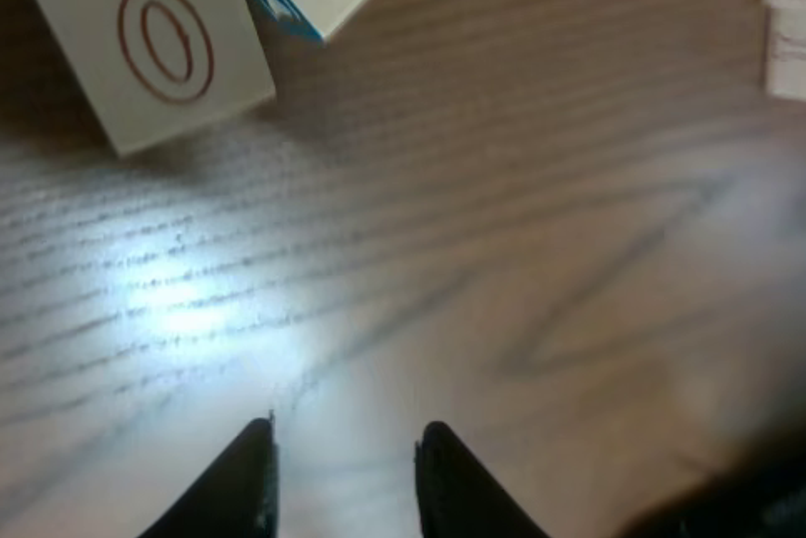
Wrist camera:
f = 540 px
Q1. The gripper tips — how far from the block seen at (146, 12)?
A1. 80 millimeters

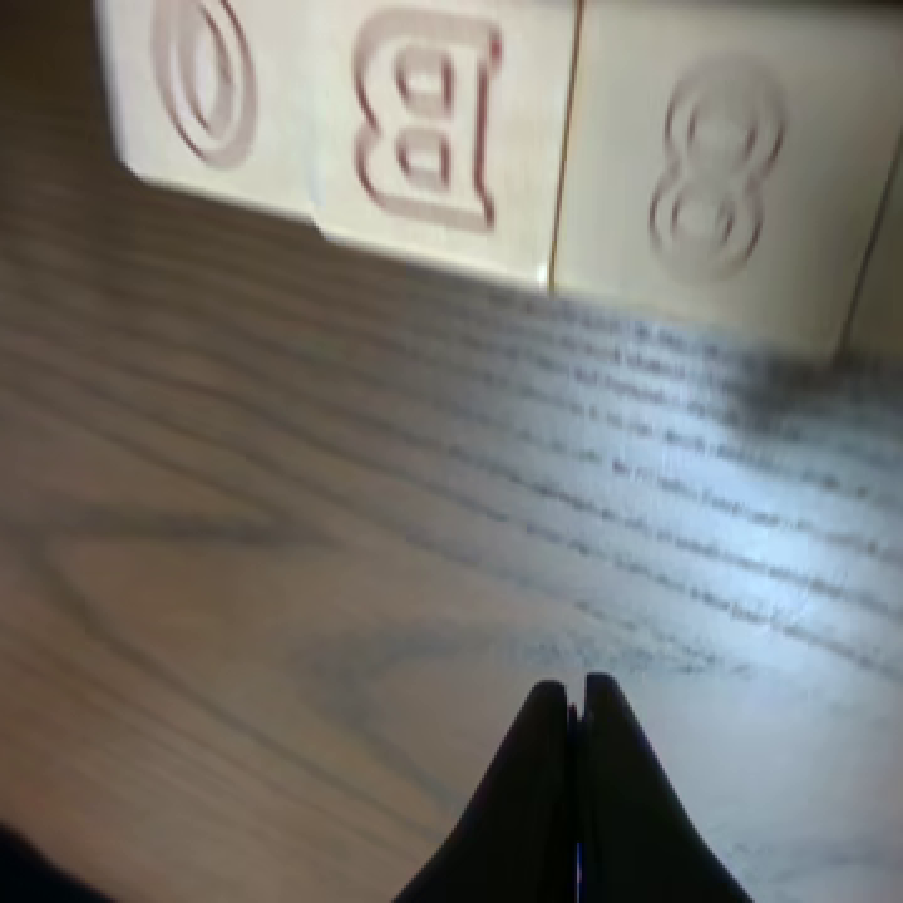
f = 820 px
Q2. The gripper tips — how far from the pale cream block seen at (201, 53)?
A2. 89 millimeters

